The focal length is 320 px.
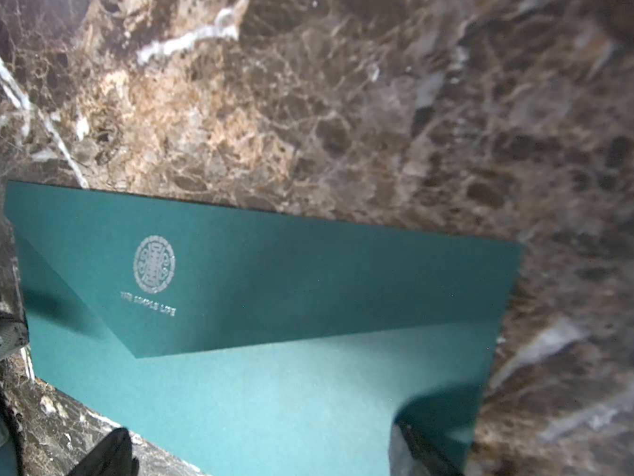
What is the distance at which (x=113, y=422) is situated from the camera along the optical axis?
146 mm

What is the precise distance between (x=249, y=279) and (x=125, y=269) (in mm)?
62

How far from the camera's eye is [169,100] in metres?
0.107

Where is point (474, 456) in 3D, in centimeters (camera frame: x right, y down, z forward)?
(4.3, 5.7, 9.5)

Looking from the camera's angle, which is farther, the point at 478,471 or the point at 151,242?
the point at 151,242

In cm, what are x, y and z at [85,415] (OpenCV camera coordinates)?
(-13.1, 9.4, 15.3)

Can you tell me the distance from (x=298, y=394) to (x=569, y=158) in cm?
9.2

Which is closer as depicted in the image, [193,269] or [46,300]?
[193,269]

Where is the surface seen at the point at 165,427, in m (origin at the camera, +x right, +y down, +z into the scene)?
(-0.069, 0.081, 0.130)

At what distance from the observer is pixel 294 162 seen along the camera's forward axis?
0.320ft

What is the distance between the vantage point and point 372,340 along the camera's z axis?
0.315 ft

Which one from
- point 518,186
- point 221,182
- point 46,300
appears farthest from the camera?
point 46,300

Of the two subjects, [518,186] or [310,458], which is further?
[310,458]

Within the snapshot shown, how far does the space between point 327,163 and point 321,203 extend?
0.011 metres

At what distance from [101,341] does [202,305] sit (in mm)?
69

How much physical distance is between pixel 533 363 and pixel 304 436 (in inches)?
2.75

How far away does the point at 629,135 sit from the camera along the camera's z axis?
3.04 inches

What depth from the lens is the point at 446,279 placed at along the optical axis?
8.9 cm

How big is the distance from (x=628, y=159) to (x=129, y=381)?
17.8 cm

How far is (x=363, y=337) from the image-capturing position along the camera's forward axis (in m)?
0.096

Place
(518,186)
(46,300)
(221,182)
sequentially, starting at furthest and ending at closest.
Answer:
1. (46,300)
2. (221,182)
3. (518,186)

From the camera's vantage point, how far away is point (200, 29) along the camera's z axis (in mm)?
100

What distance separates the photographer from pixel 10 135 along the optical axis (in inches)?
5.39
